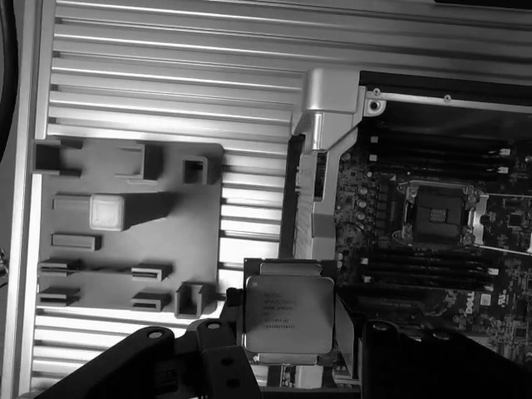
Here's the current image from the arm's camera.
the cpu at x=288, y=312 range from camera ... 14.4 cm
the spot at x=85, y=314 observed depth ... 40.6 cm
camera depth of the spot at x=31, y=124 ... 40.0 cm
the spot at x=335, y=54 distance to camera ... 39.4 cm
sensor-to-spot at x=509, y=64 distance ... 39.5 cm
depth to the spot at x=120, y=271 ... 38.8 cm
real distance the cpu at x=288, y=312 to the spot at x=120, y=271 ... 30.7 cm
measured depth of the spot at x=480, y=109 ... 23.0 cm
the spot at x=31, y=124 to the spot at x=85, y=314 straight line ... 24.4 cm
